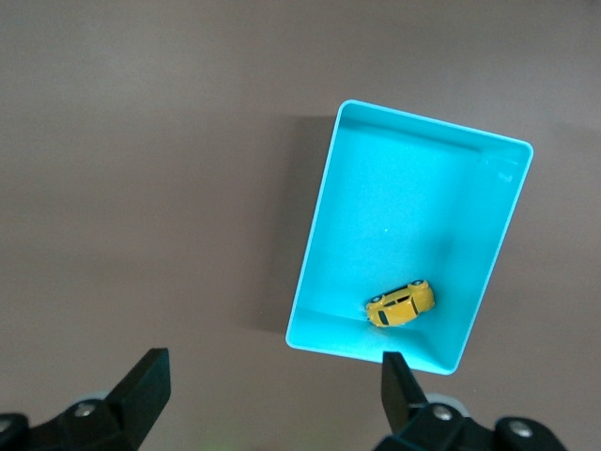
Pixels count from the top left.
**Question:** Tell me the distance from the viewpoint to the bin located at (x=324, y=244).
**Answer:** 0.551 meters

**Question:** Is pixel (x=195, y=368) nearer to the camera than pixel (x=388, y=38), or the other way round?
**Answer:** pixel (x=388, y=38)

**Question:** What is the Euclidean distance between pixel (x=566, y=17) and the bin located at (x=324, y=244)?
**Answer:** 0.452 meters

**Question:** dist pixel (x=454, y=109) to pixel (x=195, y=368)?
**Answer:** 0.560 meters

